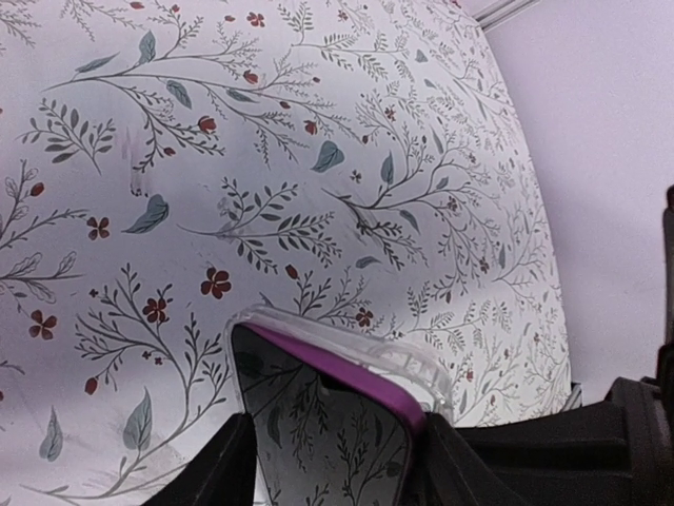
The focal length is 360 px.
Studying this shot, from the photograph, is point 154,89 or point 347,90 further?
point 347,90

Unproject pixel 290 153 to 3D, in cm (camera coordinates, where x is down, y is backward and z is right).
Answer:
(-6.3, -22.9, -2.9)

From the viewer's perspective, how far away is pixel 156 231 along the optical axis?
0.168 m

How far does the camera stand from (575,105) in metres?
0.489

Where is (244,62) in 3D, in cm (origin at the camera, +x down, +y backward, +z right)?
(-12.8, -22.0, -6.1)

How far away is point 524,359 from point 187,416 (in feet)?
1.257

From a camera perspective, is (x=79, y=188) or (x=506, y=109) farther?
(x=506, y=109)

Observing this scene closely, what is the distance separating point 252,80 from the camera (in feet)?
0.727

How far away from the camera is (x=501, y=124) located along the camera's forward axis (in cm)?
47.9

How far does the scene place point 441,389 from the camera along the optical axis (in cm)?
27.6

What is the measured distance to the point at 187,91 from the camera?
0.191m

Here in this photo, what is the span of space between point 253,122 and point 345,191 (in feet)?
0.264

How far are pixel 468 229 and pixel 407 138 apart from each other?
0.111m

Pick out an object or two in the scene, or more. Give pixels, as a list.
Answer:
- clear phone case (416, 370)
- purple-edged phone (304, 410)

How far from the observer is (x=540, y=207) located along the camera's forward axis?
1.677 feet

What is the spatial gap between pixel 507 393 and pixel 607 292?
0.303 meters

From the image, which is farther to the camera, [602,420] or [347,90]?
[347,90]

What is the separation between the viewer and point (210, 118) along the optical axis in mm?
198
